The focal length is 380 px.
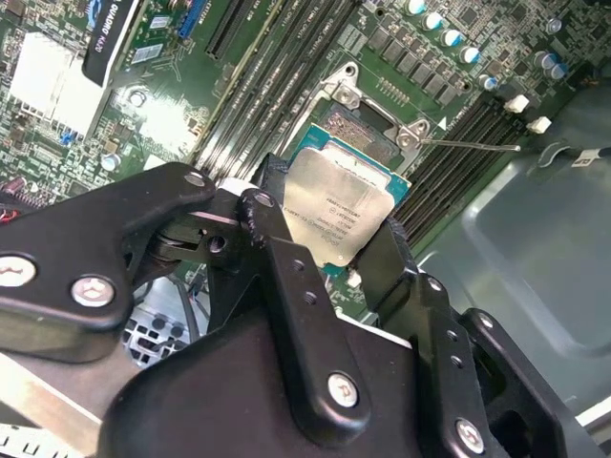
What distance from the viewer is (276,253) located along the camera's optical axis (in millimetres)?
88

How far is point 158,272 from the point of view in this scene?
98mm

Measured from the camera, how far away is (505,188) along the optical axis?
0.244 meters

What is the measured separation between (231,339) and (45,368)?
0.029m

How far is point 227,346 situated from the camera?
6.8cm

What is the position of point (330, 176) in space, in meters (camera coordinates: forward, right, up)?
(0.140, 0.010, 0.018)

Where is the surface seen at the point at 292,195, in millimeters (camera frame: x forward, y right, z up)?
(143, -4, 12)

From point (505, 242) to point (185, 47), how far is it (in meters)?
0.214

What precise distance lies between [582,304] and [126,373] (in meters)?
0.178

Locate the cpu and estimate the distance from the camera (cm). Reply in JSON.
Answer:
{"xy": [339, 202], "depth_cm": 14.4}

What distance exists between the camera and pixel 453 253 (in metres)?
0.250

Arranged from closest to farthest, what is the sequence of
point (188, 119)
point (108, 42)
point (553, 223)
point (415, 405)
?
point (415, 405) → point (108, 42) → point (553, 223) → point (188, 119)

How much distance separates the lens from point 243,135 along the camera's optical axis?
0.758ft

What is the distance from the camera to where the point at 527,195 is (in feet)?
0.737

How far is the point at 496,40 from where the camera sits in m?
0.209

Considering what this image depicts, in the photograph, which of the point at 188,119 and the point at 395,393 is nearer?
the point at 395,393

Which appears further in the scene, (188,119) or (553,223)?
(188,119)

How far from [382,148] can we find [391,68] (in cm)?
4.7
